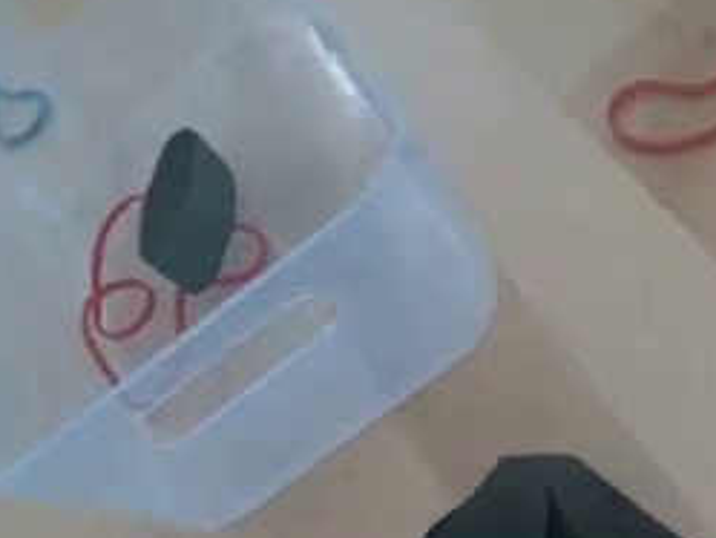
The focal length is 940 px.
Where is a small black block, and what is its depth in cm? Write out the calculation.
Pixel: (185, 220)
Edge pixels: (144, 195), (234, 225)
Size in pixels = √((234 − 144)² + (225 − 195)²) = 95 px
Real size ≈ 3.2 cm
Depth = focal length × real size ÷ size in pixels = 940 × 3.2 ÷ 95 = 31.7 cm
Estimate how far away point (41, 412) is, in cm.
32.0
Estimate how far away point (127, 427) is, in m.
0.21
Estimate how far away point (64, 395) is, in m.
0.32
